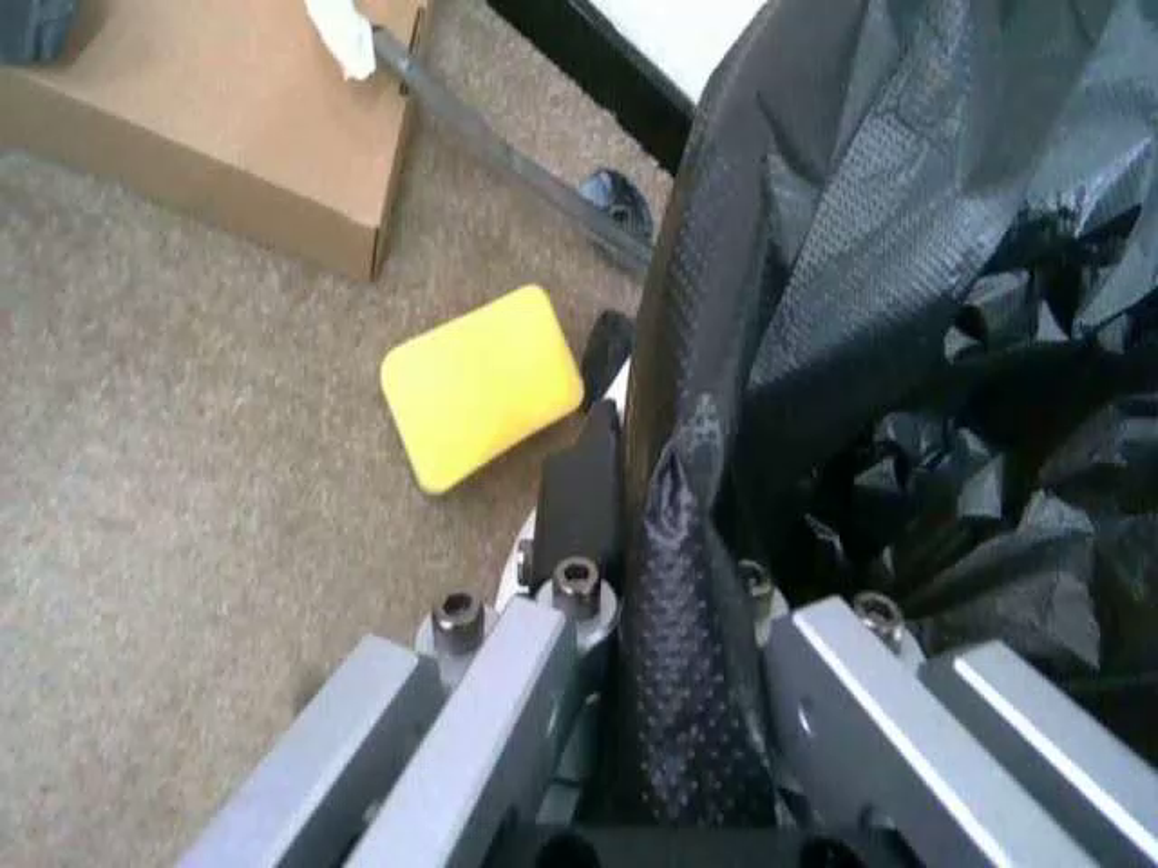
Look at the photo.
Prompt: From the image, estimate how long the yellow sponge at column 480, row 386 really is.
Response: about 0.115 meters

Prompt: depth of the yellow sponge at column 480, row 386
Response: about 0.357 meters

